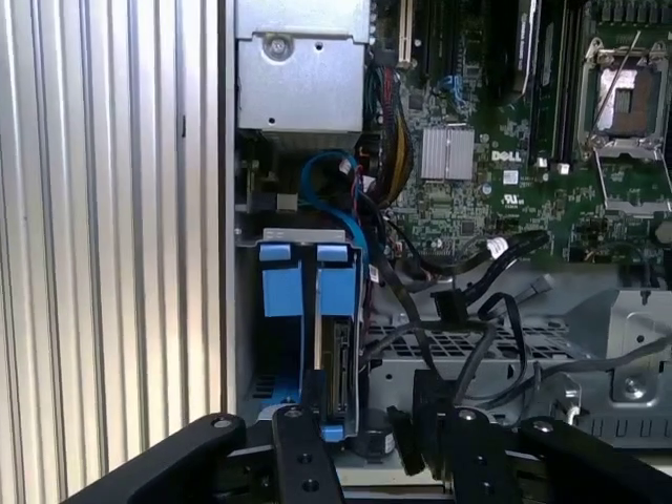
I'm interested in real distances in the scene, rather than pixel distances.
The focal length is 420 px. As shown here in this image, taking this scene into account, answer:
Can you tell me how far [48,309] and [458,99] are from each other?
41.1 cm

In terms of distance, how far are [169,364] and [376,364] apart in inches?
8.33

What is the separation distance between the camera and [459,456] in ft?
0.302

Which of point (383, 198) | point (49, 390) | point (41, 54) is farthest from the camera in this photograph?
point (49, 390)

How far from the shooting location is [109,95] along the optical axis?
14.17 inches

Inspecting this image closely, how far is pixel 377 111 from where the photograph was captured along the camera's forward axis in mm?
339

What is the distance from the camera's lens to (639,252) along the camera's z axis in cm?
37.4

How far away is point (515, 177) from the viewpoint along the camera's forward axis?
0.360 m

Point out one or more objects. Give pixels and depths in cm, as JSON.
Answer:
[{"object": "disk", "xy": [338, 369], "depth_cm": 24.0}, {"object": "white-tipped plug", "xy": [495, 247], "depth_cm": 36.3}]

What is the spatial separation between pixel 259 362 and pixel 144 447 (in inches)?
7.02

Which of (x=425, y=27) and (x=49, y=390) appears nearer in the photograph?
(x=425, y=27)

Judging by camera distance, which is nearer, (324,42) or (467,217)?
(324,42)

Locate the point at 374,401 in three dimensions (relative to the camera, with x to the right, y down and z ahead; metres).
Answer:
(0.027, 0.104, 0.298)

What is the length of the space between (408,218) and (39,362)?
1.203 ft

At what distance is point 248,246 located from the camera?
22.6cm

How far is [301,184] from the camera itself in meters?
0.289

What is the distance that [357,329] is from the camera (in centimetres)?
23.8

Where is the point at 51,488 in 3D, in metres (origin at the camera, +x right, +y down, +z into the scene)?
(-0.279, 0.226, 0.401)
